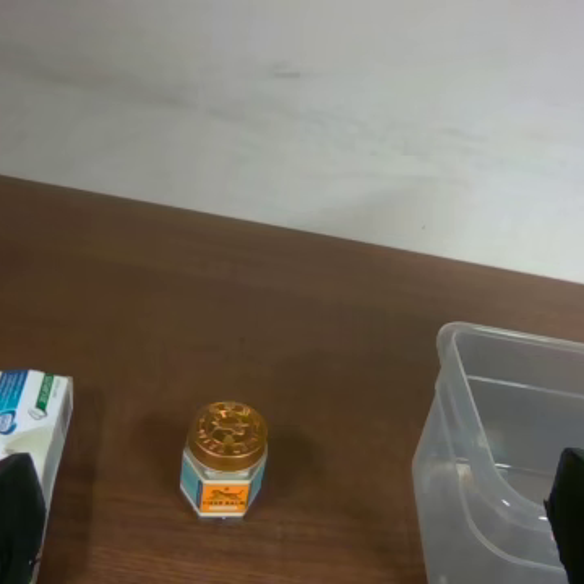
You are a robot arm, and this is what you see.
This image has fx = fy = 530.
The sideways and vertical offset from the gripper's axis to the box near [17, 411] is 0.149 m to the left and 0.103 m down.
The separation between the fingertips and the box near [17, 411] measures 0.234 m.
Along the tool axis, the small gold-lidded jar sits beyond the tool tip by 0.126 m.
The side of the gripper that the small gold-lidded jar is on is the left.
